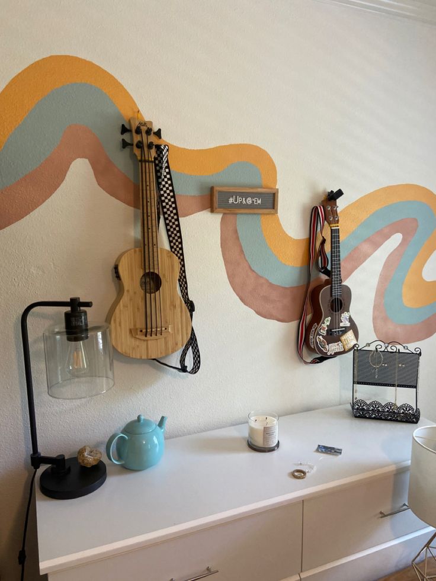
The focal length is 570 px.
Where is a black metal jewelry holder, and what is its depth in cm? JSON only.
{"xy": [386, 375], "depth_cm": 168.5}
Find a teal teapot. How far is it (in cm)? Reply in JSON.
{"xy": [138, 443], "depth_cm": 138.6}
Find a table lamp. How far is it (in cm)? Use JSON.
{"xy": [69, 382], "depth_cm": 141.4}
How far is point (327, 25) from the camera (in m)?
1.62
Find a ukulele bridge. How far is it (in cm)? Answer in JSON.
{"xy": [150, 332], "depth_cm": 147.3}
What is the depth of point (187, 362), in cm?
159.3
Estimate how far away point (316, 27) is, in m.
1.60
